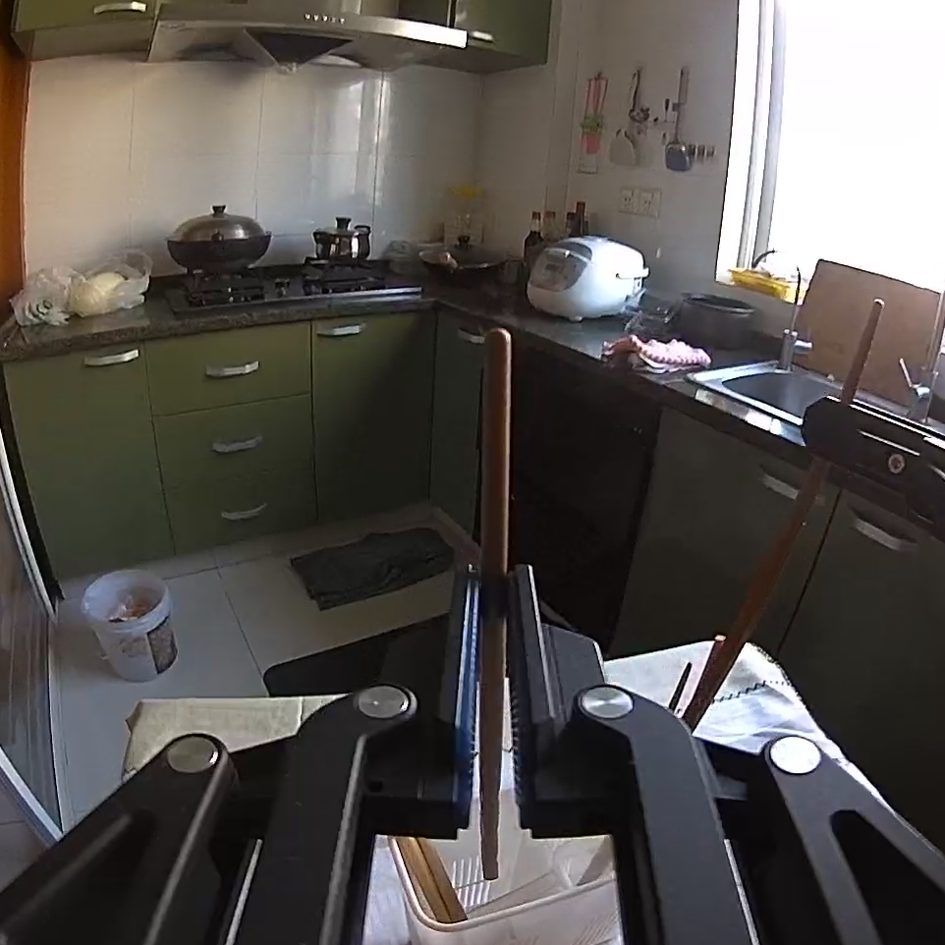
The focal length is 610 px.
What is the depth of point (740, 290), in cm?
153.9
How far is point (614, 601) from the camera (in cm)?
134.6
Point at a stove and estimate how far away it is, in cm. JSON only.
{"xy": [279, 285], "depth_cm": 171.4}
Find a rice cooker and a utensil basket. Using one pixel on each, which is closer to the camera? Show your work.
Rice cooker: at (587, 276), depth ≈ 150.7 cm
Utensil basket: at (514, 942), depth ≈ 21.3 cm
Depths: 21.3 < 150.7
Closer to the camera: utensil basket
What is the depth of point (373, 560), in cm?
182.2
